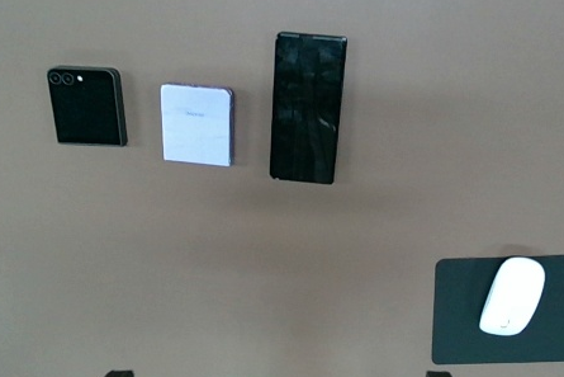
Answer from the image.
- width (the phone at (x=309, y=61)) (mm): 71
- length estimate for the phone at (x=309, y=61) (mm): 155
